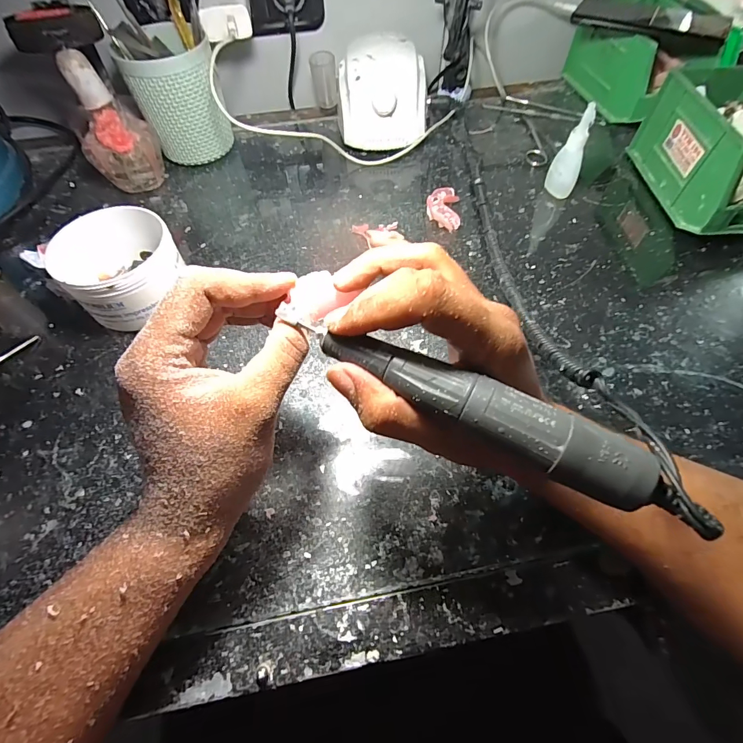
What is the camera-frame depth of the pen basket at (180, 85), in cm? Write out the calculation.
Edges: (147, 25), (218, 159)
Actual span parallel to the image plane ≈ 17.1 cm
Apparent span = √((218 − 147)² + (159 − 25)²) = 152 px
Focal length ≈ 390 px
Depth = focal length × actual span ÷ apparent span = 390 × 17.1 ÷ 152 = 43.9 cm
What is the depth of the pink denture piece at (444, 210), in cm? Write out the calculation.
Edges: (448, 187), (448, 231)
Actual span parallel to the image plane ≈ 4.7 cm
Apparent span = 231 − 187 = 44 px
Depth = focal length × actual span ÷ apparent span = 390 × 4.7 ÷ 44 = 41.7 cm
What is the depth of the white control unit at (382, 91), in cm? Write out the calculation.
Edges: (383, 32), (383, 151)
Actual span parallel to the image plane ≈ 14.4 cm
Apparent span = 151 − 32 = 119 px
Depth = focal length × actual span ÷ apparent span = 390 × 14.4 ÷ 119 = 47.2 cm
